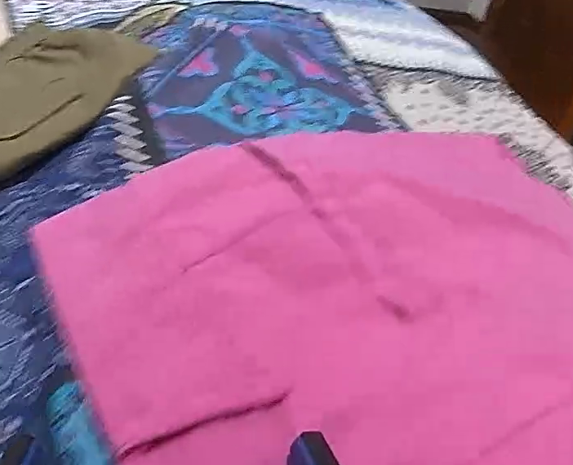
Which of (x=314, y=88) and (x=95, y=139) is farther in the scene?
(x=314, y=88)

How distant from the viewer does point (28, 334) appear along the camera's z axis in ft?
0.564

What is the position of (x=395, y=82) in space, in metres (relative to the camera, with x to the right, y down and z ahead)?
(0.103, -0.137, 0.438)

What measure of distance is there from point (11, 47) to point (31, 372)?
13.82 inches

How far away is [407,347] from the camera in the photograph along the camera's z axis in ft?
0.452

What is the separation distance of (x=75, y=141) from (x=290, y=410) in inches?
10.26

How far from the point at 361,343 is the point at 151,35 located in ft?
1.085

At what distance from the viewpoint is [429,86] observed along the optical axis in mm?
456

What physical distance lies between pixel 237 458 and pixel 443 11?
8.270 feet

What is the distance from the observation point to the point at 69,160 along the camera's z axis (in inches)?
9.68

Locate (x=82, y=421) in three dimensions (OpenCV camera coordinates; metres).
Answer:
(-0.063, 0.059, 0.140)

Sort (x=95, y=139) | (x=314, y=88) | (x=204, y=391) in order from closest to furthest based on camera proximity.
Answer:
(x=204, y=391)
(x=95, y=139)
(x=314, y=88)

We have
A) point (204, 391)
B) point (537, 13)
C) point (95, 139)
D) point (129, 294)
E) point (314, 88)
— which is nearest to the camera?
point (204, 391)

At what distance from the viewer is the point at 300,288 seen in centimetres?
14.5

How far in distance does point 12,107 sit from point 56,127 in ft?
0.181

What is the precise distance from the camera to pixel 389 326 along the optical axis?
0.140 m

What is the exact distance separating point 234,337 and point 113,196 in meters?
0.083

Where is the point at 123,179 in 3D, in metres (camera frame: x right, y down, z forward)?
(-0.083, -0.029, 0.249)

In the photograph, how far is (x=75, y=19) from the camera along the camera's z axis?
493mm

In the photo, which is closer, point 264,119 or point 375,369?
point 375,369

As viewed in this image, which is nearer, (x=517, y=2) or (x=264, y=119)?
(x=264, y=119)

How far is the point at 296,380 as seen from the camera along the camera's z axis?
127 mm

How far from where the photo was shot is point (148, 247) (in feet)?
0.523
